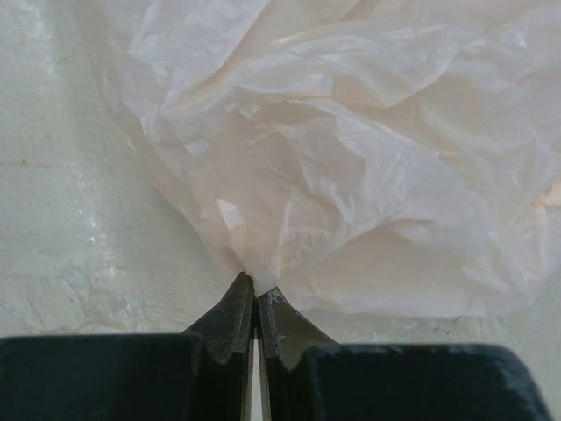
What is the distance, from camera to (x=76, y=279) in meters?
0.224

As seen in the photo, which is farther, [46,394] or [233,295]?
[233,295]

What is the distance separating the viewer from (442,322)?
272mm

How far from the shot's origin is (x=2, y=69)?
200mm

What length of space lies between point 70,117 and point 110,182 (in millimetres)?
42

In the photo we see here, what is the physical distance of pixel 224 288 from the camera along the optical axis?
240 mm

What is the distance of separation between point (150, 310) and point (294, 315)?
0.533 feet

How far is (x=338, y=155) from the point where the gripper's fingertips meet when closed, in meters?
0.057

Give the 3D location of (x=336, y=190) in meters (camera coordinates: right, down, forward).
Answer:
(0.020, -0.007, 0.139)

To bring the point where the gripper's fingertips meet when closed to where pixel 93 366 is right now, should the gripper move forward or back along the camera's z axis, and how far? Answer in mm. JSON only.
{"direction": "back", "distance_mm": 116}

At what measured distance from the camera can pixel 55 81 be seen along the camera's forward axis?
0.205 metres

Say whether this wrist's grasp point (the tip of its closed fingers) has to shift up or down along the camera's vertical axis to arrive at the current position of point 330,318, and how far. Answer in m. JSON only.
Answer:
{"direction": "down", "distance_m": 0.044}

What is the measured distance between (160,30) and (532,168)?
0.641 feet

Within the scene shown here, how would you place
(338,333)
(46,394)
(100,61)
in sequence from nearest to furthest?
1. (46,394)
2. (100,61)
3. (338,333)

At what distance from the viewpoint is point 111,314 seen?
231mm

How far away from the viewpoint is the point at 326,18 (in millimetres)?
216

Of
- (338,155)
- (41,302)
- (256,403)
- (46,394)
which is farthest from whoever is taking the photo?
(41,302)

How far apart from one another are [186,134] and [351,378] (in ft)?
0.432

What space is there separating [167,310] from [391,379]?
8.84 inches

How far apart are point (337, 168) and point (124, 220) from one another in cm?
14.4

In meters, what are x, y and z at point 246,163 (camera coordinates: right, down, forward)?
(-0.013, -0.018, 0.144)

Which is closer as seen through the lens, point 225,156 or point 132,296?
point 225,156

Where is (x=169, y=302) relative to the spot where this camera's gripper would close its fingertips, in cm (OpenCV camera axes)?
(-6.1, 3.0, 8.8)

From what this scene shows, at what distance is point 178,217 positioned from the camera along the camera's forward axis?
228 millimetres

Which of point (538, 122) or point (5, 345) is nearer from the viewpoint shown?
point (5, 345)

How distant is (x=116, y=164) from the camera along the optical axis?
21.8 centimetres

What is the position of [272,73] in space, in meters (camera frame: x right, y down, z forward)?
(-0.004, -0.054, 0.151)
